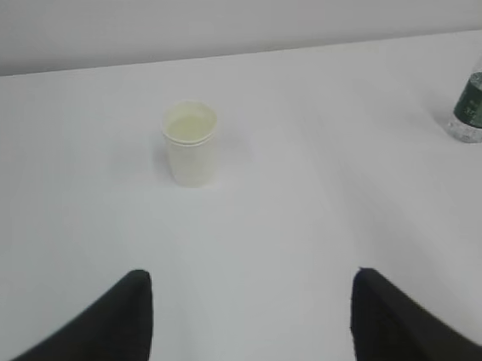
Prompt: Does the cup stretch wider than 100 millimeters?
Response: No

Prompt: Can you estimate how long the cup is?
Response: 103 millimeters

Prompt: I'd like the distance from the camera to the cup.
Response: 503 millimeters

